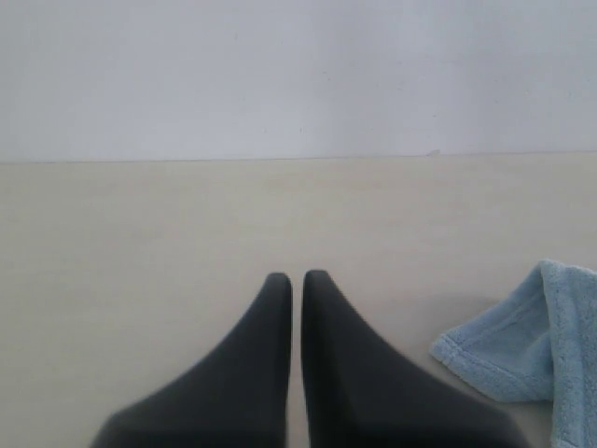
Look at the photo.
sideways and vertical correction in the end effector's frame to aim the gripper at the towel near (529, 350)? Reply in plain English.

The in-plane displacement from the gripper axis to the towel near (529, 350) amounts to 18.4 centimeters right and 16.8 centimeters down.

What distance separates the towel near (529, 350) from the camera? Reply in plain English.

The distance from the camera to the towel is 37.1 centimeters.

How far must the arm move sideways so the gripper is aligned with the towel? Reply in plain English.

Measured sideways from the fingers, the position of the towel is 18.4 centimeters right.

